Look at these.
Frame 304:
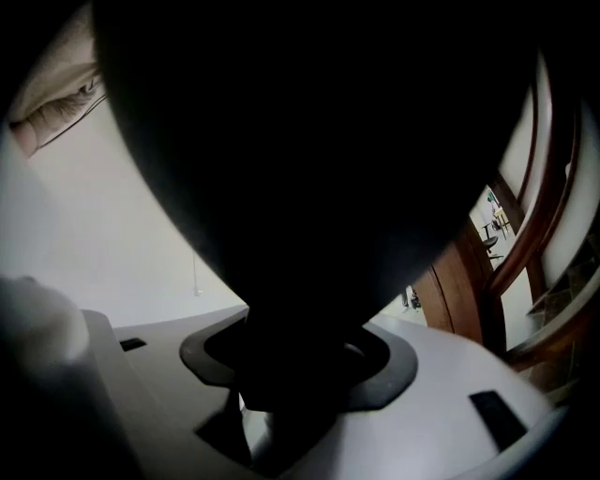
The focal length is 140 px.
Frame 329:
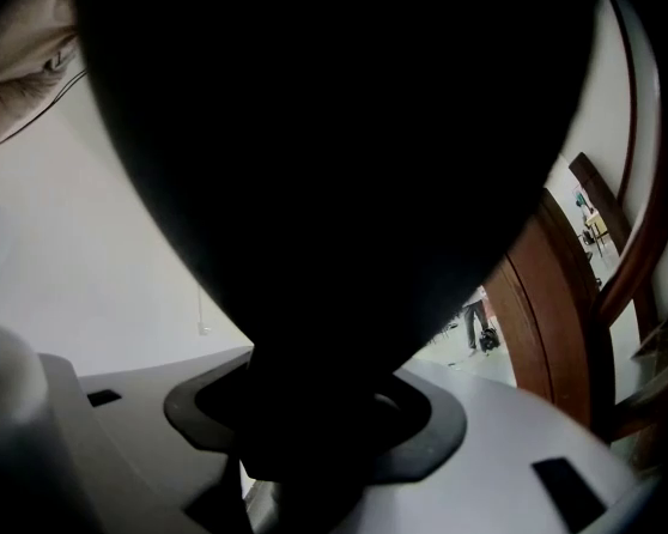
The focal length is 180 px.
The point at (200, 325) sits 110.5 centimetres from the camera.
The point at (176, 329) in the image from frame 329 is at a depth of 85.0 centimetres.
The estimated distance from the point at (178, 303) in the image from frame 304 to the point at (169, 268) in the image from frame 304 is 28.5 centimetres.
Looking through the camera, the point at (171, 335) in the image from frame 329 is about 79.3 centimetres away.
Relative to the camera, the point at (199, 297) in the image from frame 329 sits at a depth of 119.4 centimetres.
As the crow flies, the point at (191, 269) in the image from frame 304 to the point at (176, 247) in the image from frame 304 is 26.3 centimetres.
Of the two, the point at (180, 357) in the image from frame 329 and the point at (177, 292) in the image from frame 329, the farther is the point at (177, 292) in the image from frame 329.
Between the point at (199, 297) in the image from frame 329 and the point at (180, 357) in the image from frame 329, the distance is 52.4 centimetres.
